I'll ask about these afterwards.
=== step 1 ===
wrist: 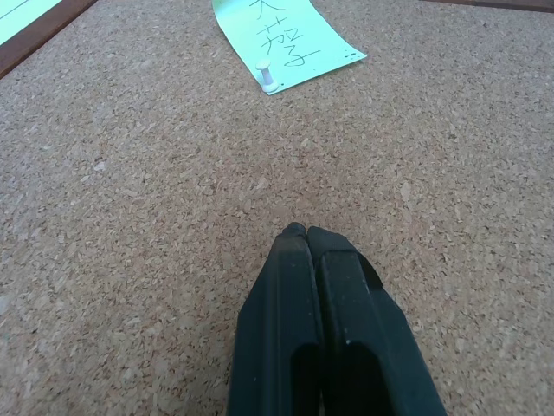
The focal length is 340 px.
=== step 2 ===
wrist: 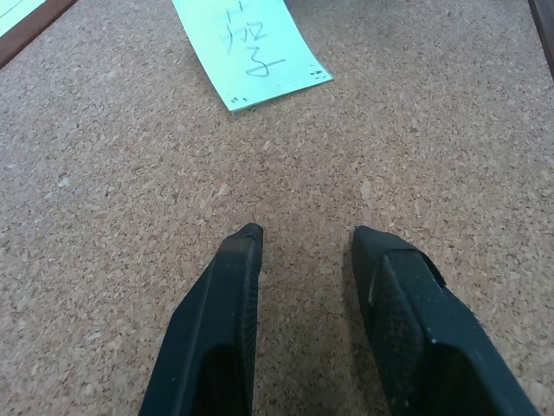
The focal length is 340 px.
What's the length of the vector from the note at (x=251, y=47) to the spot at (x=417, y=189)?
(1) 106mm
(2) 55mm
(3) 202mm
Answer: 1
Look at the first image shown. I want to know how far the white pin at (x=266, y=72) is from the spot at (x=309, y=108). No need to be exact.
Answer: 25mm
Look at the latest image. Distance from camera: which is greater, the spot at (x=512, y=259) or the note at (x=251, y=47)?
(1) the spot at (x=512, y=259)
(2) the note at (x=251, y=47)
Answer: 2
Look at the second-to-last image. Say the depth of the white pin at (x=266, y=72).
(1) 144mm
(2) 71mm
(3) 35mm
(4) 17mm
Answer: 1
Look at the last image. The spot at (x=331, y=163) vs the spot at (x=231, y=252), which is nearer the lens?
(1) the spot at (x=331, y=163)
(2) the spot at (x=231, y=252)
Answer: 2
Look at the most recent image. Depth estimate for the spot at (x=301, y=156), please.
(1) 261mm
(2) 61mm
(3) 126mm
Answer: 3
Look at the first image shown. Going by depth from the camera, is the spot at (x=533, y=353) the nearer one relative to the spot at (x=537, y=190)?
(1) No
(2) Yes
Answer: 2
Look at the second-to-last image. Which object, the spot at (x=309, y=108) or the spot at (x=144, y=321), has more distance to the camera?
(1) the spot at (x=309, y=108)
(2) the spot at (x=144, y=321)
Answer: 1
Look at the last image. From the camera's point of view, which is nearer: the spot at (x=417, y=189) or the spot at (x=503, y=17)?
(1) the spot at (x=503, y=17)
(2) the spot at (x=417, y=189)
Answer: 2
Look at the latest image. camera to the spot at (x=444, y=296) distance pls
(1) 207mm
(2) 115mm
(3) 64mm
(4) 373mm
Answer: 3
